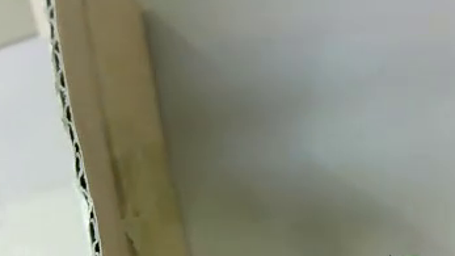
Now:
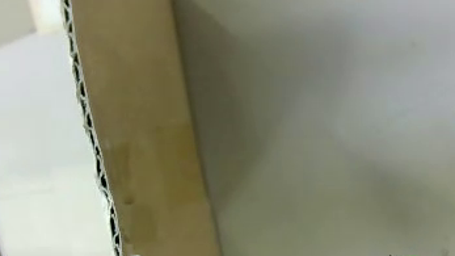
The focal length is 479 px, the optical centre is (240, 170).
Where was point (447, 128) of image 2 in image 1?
[415, 144]
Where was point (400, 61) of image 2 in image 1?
[370, 83]
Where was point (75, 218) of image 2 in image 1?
[29, 252]
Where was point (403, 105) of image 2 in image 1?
[373, 125]
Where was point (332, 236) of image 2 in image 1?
[308, 255]
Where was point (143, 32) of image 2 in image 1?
[129, 48]
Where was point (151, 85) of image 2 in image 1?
[138, 102]
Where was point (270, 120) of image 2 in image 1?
[245, 142]
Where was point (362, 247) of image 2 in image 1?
out of view
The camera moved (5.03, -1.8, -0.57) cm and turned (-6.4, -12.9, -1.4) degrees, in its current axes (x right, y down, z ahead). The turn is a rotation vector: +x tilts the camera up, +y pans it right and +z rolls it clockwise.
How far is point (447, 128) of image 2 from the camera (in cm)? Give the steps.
Same point in image 1: (415, 144)
Lens distortion: too large to triangulate
Estimated depth ≈ 24.8 cm
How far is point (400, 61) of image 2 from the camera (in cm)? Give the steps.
Same point in image 1: (370, 83)
Lens distortion: too large to triangulate
Estimated depth ≈ 25.1 cm
